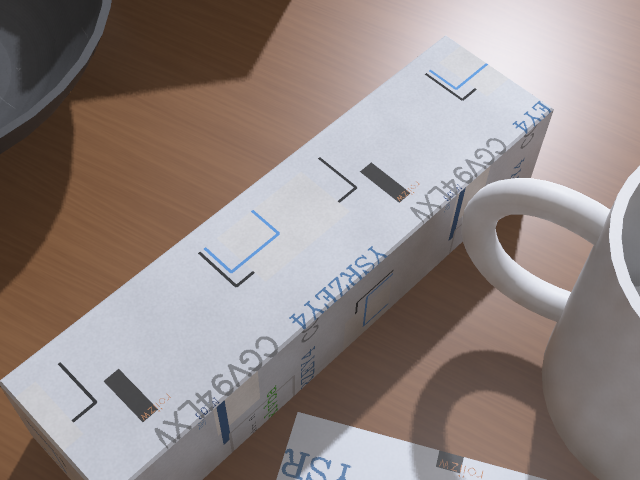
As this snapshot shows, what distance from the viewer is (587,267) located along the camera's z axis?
0.830ft

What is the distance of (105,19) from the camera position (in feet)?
1.038

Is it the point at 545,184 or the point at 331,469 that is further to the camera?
the point at 331,469

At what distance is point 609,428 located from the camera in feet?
0.840

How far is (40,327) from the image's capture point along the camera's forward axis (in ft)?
0.991

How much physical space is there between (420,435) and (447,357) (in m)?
0.028

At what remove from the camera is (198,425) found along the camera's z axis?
0.807 feet

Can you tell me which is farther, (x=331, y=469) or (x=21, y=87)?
(x=21, y=87)

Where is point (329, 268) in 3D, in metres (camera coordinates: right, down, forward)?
(0.003, 0.008, 0.270)

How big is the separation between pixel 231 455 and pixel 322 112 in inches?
5.28

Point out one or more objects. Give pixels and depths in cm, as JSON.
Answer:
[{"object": "mug", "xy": [586, 319], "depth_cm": 24.9}]

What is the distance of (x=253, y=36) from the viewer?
0.372 metres

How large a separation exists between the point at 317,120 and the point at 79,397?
146mm

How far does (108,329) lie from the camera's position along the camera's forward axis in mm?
258

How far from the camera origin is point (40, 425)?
0.243 m

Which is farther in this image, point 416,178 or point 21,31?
point 21,31

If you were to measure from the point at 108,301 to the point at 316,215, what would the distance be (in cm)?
6.4

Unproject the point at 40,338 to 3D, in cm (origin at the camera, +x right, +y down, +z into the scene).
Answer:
(-8.8, 3.1, 30.0)
